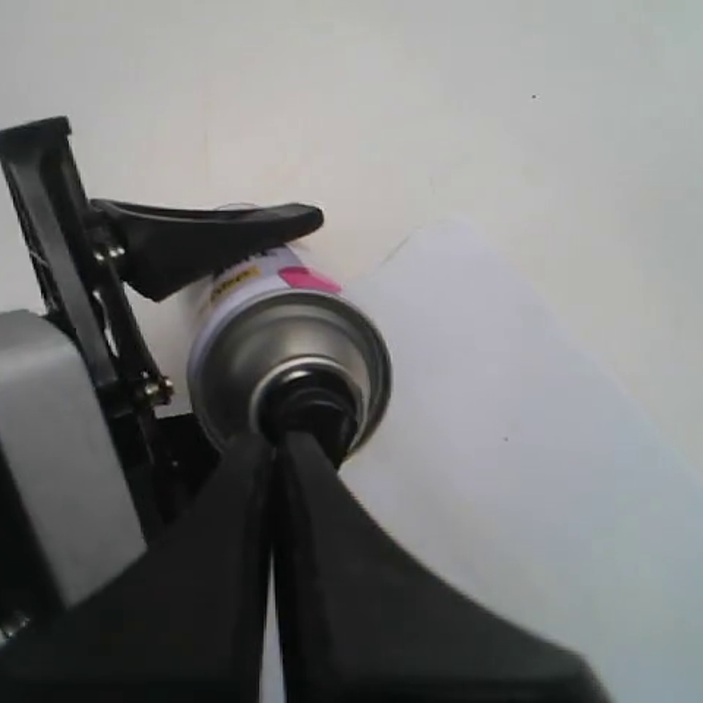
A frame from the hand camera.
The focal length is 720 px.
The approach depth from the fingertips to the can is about 11.8 cm.
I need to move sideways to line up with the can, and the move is 0.5 cm right.
